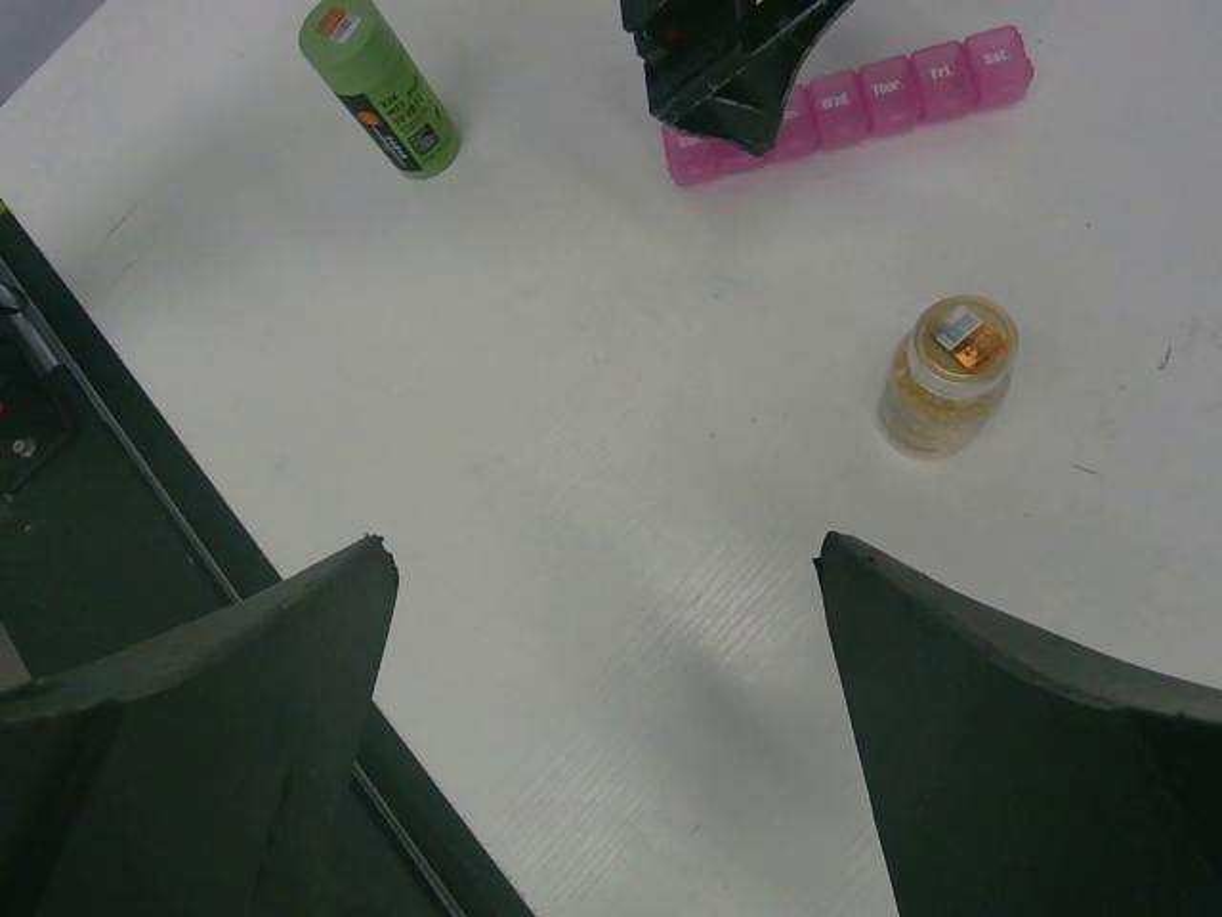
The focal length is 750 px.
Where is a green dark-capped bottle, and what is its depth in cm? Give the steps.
Location: (382, 92)
Opposite edges: (349, 110), (413, 62)
Size in the image = √((413 - 349)² + (110 - 62)²) = 80 px
True size ≈ 4.7 cm
Distance = focal length · true size / size in the image = 750 · 4.7 / 80 = 44.1 cm
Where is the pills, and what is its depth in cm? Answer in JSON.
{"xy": [940, 411], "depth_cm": 31.3}
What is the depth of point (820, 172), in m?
0.430
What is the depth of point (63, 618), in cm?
47.4
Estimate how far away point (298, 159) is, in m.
0.534
